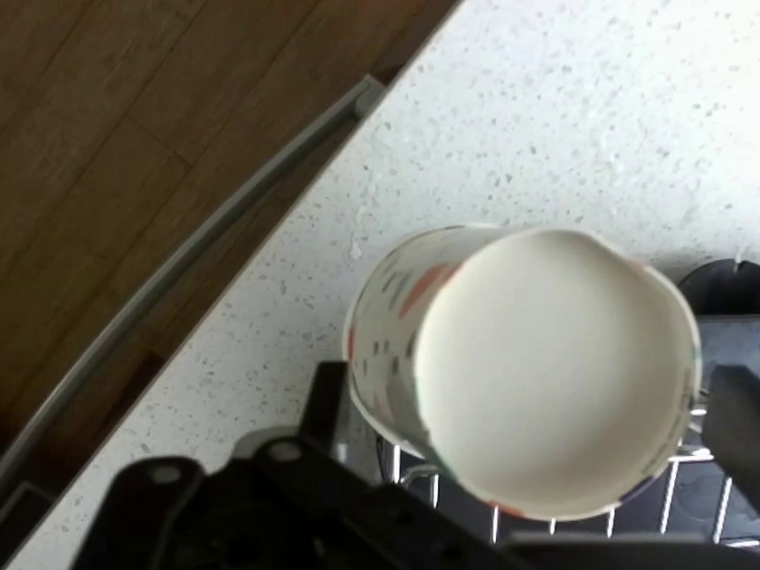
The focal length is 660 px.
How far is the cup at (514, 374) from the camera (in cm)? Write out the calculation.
True size ≈ 5.7 cm
Edges: (453, 477), (596, 238)
Size in pixels = √((596 − 453)² + (477 − 238)²) = 279 px
Distance from the camera = focal length × true size / size in pixels = 660 × 5.7 / 279 = 13.5 cm
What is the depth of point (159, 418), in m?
0.340
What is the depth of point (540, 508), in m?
0.137
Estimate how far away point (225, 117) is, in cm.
117.2
